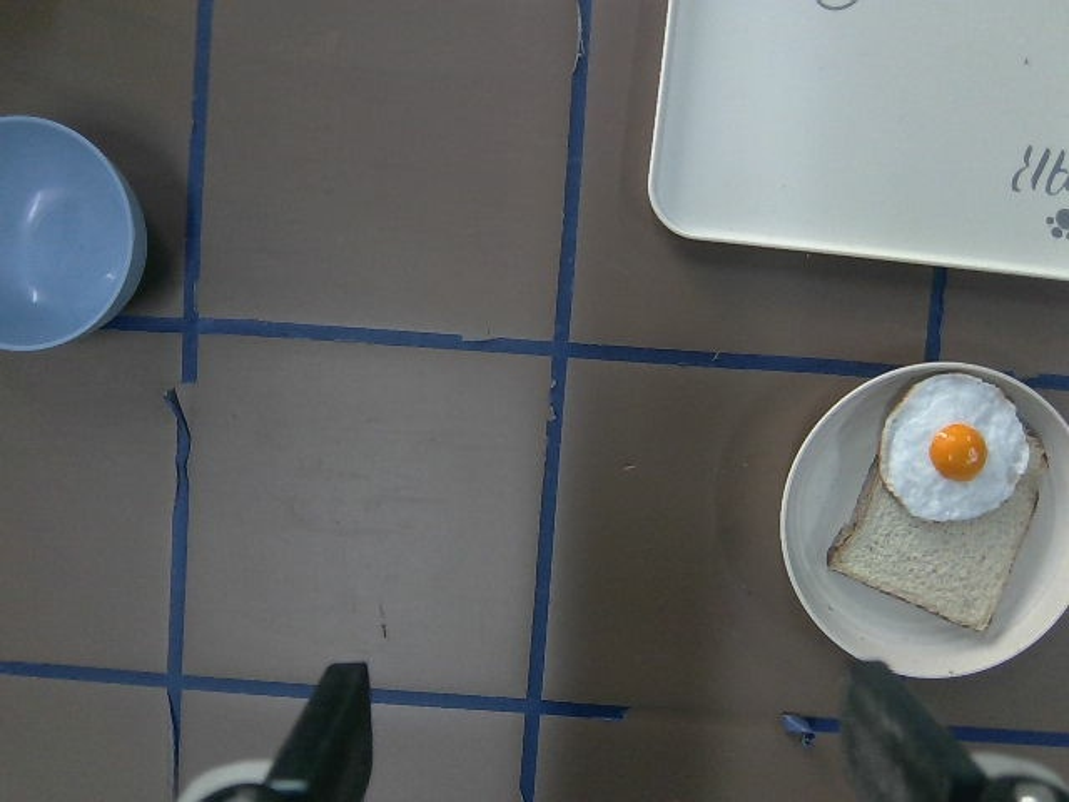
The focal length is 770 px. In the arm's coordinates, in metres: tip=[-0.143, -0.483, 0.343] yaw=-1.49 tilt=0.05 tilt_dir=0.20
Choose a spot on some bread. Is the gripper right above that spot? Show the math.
Bread: pixel (947, 568)
Going straight down, the gripper lands at: (562, 462)
Error right in the picture ≈ 0.243 m
Error up in the picture ≈ -0.067 m
Picture right, in the arm's axes = (cos(yaw), sin(yaw)) = (cos(-1.49), sin(-1.49)) = (0.081, -0.997)
Picture up, in the arm's axes = (-sin(yaw), cos(yaw)) = (0.997, 0.081)
Move = error right · picture right + error up · picture up = 0.243 · (0.081, -0.997) + (-0.067) · (0.997, 0.081) = (-0.047, -0.248) m
Target = tip + move = (-0.143, -0.483) + (-0.047, -0.248) = (-0.190, -0.731) m
Length of the move = √((-0.047)² + (-0.248)²) = 0.252 m
Lined up (within 0.02 m)? 0.252 ≥ 0.02, so no
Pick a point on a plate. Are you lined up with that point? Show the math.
Plate: pixel (874, 625)
Going straight down, the gripper lands at: (562, 462)
Error right in the picture ≈ 0.201 m
Error up in the picture ≈ -0.107 m
Picture right, in the arm's axes = (cos(yaw), sin(yaw)) = (cos(-1.49), sin(-1.49)) = (0.081, -0.997)
Picture up, in the arm's axes = (-sin(yaw), cos(yaw)) = (0.997, 0.081)
Move = error right · picture right + error up · picture up = 0.201 · (0.081, -0.997) + (-0.107) · (0.997, 0.081) = (-0.090, -0.209) m
Target = tip + move = (-0.143, -0.483) + (-0.090, -0.209) = (-0.233, -0.692) m
Length of the move = √((-0.090)² + (-0.209)²) = 0.228 m
Lined up (within 0.02 m)? 0.228 ≥ 0.02, so no
